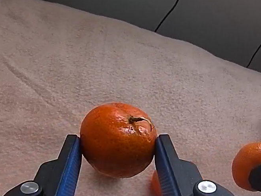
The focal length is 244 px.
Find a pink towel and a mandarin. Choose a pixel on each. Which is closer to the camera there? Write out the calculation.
Pink towel: pixel (11, 68), depth ≈ 21.6 cm
Mandarin: pixel (118, 139), depth ≈ 10.7 cm
Compare the depths: 10.7 < 21.6
Closer to the camera: mandarin
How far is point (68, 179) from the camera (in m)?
0.088
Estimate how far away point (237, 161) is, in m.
0.153
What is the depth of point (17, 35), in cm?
24.8
